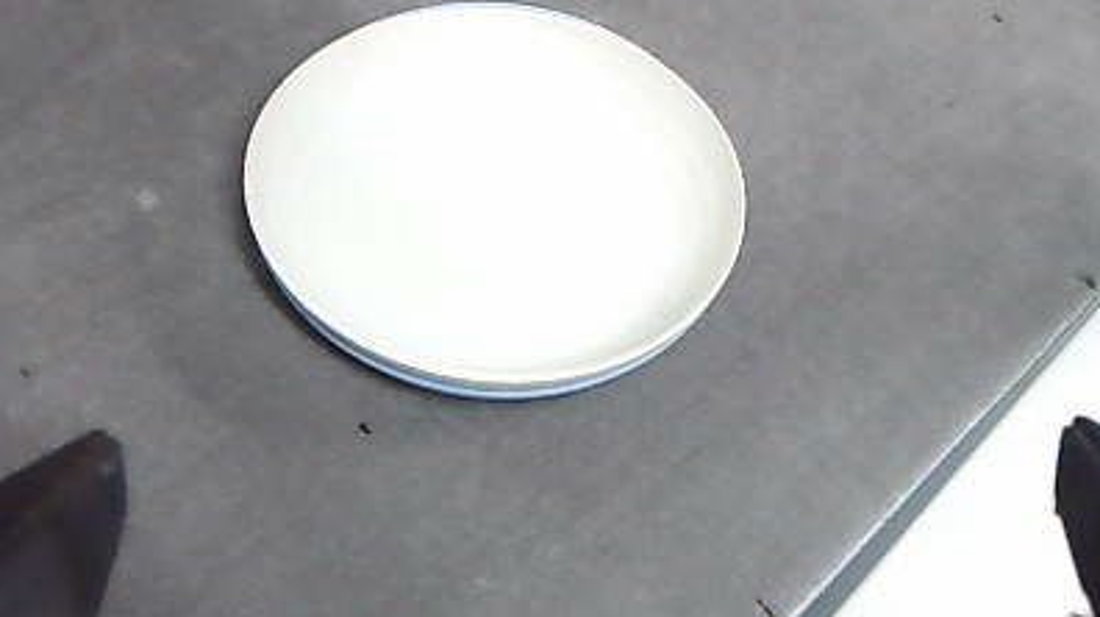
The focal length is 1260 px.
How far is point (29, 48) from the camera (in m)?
0.56
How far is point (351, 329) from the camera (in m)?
0.48
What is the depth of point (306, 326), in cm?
49.1
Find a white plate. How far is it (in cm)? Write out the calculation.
Position in the image: (498, 204)
Edge pixels: (248, 200), (743, 200)
Size in the image = 743 - 248 = 495 px
Physical size ~ 20.6 cm
Distance = focal length * physical size / size in the image = 1260 * 20.6 / 495 = 52.4 cm
